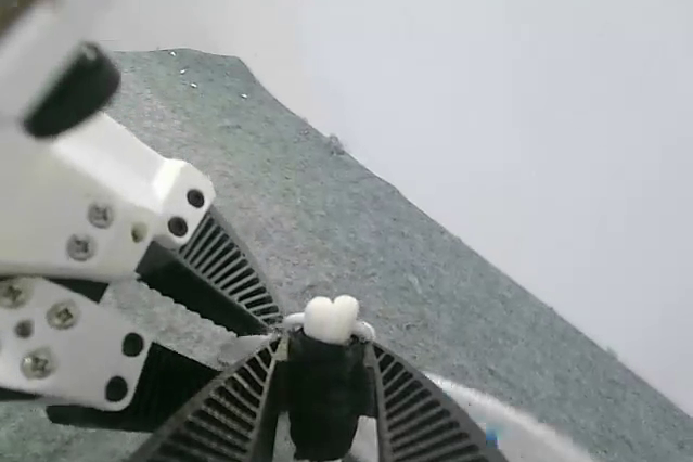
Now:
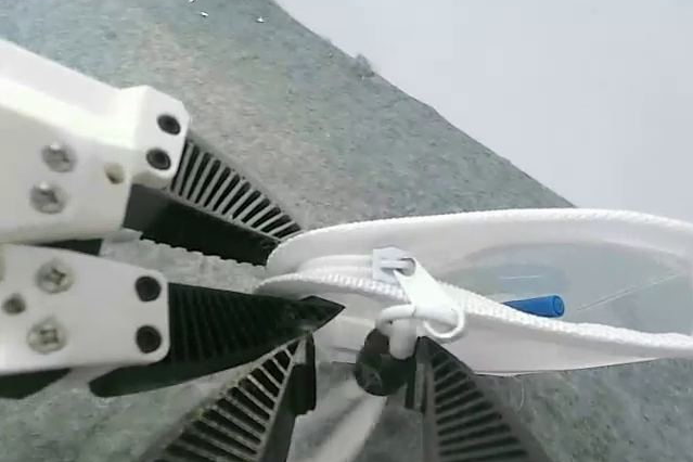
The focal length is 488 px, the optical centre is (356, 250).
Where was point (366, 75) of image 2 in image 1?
[337, 153]
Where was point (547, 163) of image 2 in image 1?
[492, 244]
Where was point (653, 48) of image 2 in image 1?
[582, 154]
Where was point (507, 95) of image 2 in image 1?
[460, 183]
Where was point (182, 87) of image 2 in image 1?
[168, 146]
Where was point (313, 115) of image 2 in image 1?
[288, 182]
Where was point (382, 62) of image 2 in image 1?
[351, 144]
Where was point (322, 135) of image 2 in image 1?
[294, 200]
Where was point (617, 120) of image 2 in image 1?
[552, 211]
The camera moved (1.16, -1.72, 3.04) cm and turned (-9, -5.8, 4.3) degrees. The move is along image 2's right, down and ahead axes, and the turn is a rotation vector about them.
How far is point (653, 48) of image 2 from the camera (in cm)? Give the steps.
Same point in image 1: (582, 154)
Lens distortion: small
With the camera's turn undone = (582, 154) rotated by (9, 5.8, -4.3) degrees = (647, 42)
Disparity in x = 647 - 653 = -6 px, too small to triangulate
Estimated depth: about 36.6 cm
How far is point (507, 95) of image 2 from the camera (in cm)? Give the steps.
Same point in image 1: (460, 183)
Lens distortion: small
With the camera's turn undone = (460, 183) rotated by (9, 5.8, -4.3) degrees = (509, 89)
Disparity in y = 89 - 95 = -6 px, too small to triangulate
Estimated depth: about 47.8 cm
